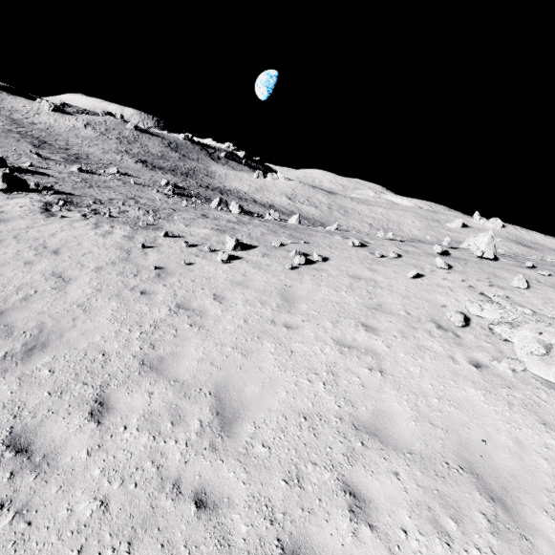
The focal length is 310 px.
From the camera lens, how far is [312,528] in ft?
12.7

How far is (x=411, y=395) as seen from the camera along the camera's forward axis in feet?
19.4

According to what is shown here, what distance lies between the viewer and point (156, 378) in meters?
5.76

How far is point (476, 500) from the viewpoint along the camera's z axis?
14.2 ft

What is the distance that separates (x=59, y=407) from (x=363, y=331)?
632 cm

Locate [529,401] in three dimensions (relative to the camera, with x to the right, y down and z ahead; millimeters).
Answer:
(4777, 2347, 5891)

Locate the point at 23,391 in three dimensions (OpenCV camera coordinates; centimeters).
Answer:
(-428, 191, 516)

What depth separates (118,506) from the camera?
3.85 metres

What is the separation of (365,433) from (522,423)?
2.85m

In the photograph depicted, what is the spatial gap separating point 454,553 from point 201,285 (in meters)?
7.80

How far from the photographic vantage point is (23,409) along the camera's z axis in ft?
15.9

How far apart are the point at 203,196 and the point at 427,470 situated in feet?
157

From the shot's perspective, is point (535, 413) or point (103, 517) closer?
point (103, 517)

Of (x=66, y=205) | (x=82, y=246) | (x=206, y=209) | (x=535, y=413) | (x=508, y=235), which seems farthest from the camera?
(x=508, y=235)

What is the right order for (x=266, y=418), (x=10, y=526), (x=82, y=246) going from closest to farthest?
(x=10, y=526) → (x=266, y=418) → (x=82, y=246)

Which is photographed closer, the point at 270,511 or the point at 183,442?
the point at 270,511

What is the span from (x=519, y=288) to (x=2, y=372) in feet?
46.3

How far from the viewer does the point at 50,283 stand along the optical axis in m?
8.45

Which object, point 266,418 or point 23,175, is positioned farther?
point 23,175

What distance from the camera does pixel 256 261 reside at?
1168 centimetres

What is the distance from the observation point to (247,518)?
12.8 feet

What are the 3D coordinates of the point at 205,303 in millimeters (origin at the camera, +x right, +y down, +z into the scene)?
(-1954, 695, 8332)

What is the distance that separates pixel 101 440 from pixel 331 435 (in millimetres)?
3536
